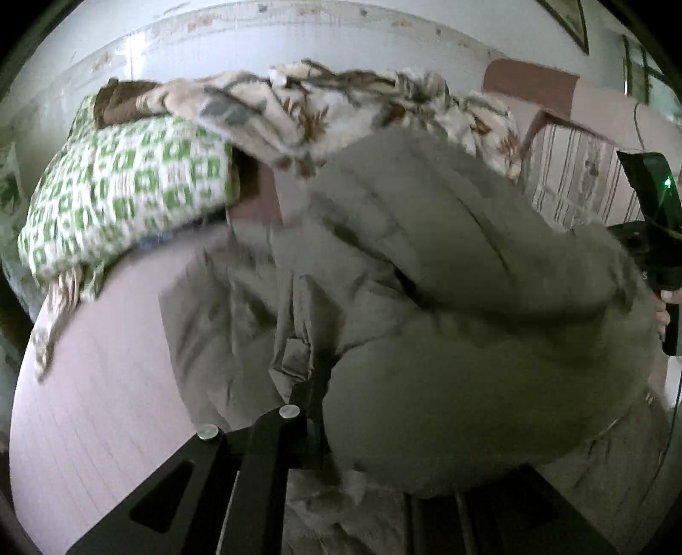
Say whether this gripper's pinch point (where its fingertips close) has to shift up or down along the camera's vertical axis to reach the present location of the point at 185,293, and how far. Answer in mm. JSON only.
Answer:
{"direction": "up", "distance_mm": 34}

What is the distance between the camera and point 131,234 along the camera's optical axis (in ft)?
1.049

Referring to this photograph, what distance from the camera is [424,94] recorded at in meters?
0.568

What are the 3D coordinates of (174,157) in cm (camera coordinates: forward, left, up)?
(28.4, 23.8, 19.4)

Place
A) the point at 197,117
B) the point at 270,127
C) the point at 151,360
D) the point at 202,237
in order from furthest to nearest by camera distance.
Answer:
1. the point at 202,237
2. the point at 270,127
3. the point at 197,117
4. the point at 151,360

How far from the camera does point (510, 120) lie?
573 millimetres

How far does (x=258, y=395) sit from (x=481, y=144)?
29.06 inches

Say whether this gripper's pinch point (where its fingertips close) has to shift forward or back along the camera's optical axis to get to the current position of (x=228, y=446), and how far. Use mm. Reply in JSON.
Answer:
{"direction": "back", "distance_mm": 67}

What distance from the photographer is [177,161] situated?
0.288 meters

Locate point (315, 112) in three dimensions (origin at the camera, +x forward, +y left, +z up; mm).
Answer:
(446, 49, 369)

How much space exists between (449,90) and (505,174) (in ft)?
1.058

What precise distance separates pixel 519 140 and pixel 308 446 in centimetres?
95.1

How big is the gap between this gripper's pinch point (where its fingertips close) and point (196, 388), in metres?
0.118

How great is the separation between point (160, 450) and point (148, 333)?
16.3cm

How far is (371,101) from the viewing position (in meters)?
0.466

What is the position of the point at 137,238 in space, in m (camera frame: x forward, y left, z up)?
(0.337, 0.339, 0.091)

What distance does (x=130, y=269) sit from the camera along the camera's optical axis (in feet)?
1.176

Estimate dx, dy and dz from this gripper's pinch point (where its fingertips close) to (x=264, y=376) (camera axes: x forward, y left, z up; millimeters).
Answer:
(33, 50, -21)

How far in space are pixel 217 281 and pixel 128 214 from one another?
9.86 inches

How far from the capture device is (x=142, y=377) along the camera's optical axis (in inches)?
9.03

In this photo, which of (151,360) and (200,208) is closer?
(151,360)

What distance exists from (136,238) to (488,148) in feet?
2.853

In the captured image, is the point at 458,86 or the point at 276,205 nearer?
the point at 276,205

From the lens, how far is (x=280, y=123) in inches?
14.97

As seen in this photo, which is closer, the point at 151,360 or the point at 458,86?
the point at 151,360

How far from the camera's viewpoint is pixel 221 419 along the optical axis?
0.487ft

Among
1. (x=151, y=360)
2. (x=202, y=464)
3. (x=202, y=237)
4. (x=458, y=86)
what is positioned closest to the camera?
(x=202, y=464)
